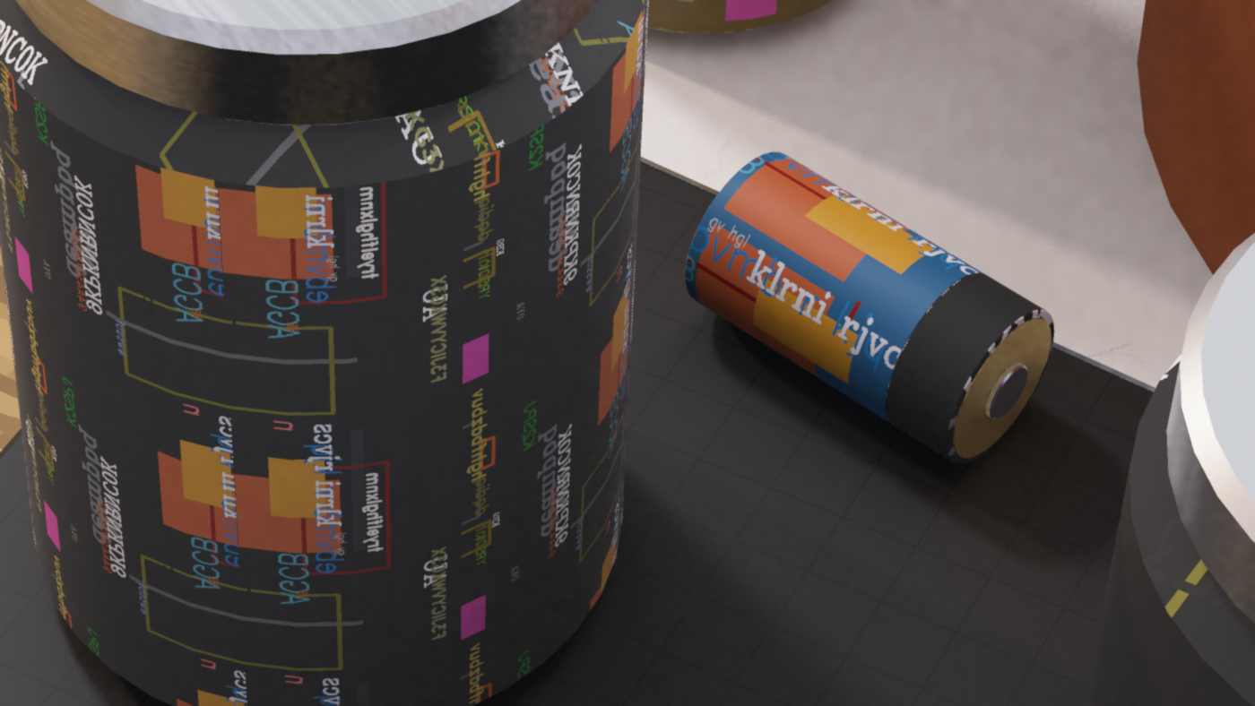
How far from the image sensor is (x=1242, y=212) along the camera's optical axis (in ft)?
1.951

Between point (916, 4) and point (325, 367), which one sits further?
point (916, 4)

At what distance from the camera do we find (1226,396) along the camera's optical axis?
1.403 feet

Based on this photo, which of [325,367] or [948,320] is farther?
[948,320]

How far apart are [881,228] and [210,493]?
0.124m

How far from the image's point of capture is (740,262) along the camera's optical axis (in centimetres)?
58.2

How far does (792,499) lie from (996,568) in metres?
0.032

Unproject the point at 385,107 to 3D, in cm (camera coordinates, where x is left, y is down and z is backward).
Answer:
(2.8, -2.9, -45.8)

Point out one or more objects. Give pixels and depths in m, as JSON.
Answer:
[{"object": "battery", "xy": [869, 306], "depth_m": 0.572}]

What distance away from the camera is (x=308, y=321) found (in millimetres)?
477

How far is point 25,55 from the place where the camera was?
472 mm

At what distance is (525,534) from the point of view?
20.57 inches

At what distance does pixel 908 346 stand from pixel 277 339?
4.80 inches

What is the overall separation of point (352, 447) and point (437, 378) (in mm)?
15

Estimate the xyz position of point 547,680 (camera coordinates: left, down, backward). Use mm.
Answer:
(11, 46, -552)

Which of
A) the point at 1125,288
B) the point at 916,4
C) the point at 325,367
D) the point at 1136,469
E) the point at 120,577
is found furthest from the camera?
the point at 916,4

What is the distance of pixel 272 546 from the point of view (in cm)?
50.8

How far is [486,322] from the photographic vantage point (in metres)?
0.487
